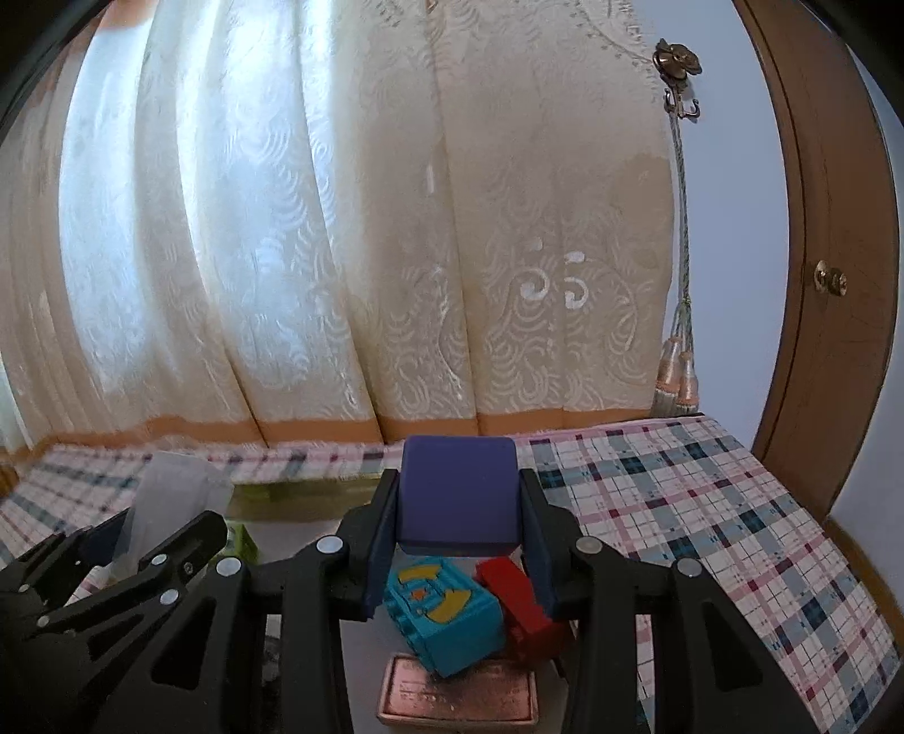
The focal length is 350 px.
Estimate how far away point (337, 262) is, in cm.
27.7
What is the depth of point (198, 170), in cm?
21.5
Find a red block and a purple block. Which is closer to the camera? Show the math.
Red block: at (538, 638), depth ~ 12.1 cm
Purple block: at (459, 506), depth ~ 10.1 cm
Compare the depths: 10.1 < 12.1
Answer: purple block
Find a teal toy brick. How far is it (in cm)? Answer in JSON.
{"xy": [450, 620], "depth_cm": 12.7}
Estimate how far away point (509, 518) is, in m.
0.099
